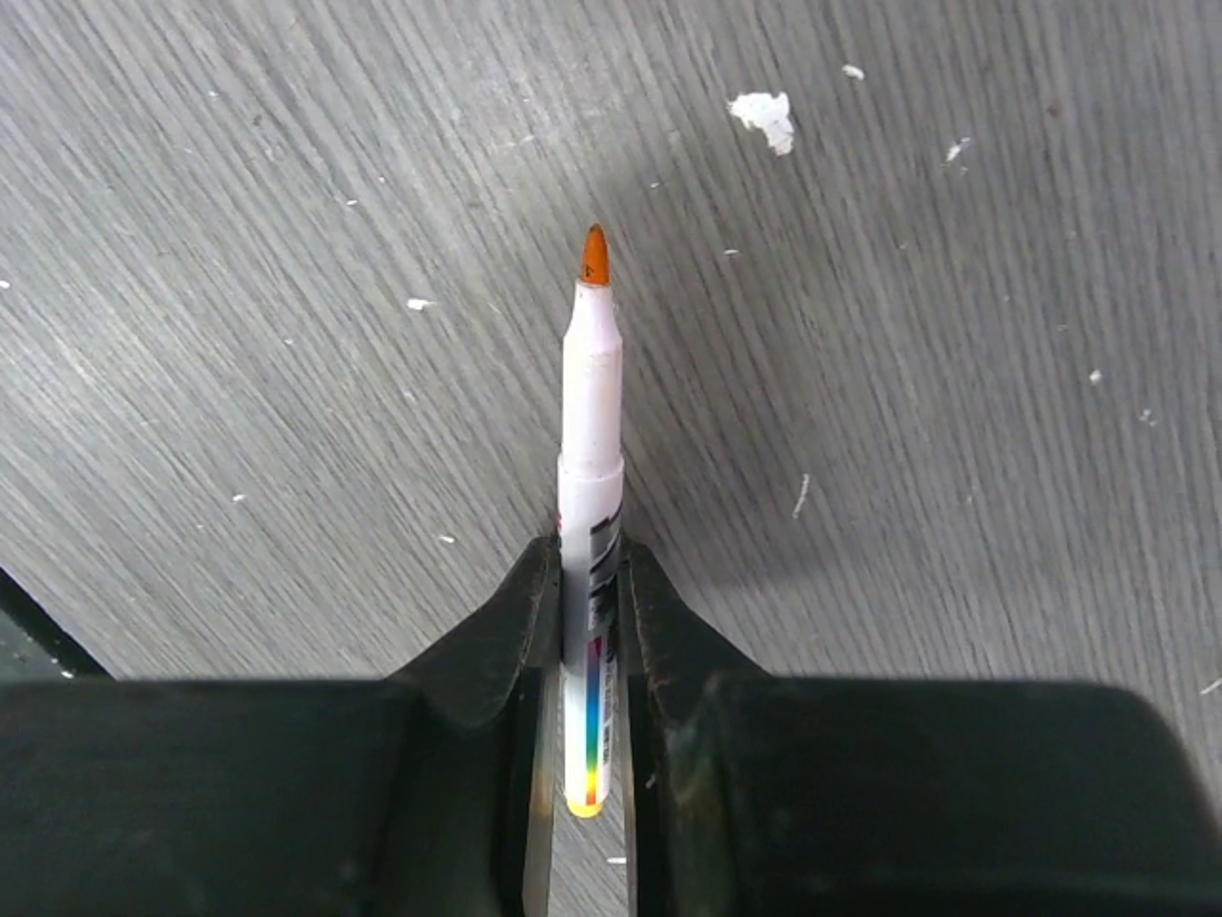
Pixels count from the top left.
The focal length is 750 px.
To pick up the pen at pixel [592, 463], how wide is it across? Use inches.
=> Around 0.4 inches across.
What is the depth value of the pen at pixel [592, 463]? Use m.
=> 0.118 meters.
